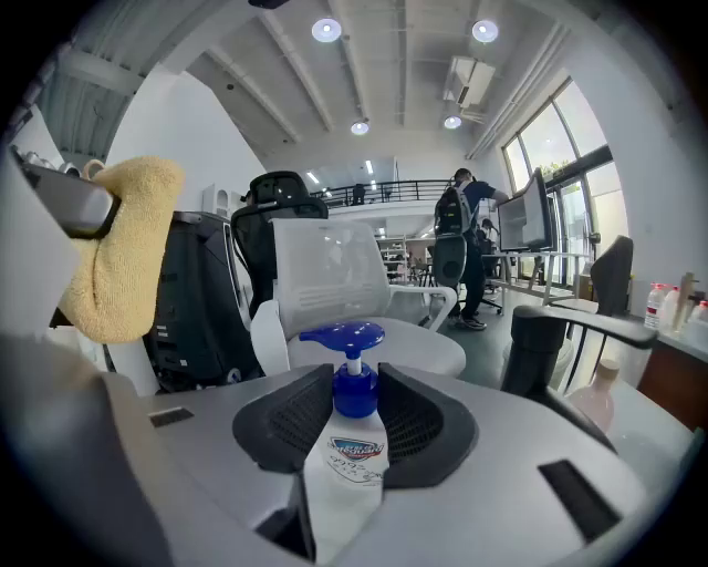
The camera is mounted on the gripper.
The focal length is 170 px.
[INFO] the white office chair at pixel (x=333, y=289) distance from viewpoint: 651 millimeters
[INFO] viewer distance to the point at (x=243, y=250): 765 millimeters
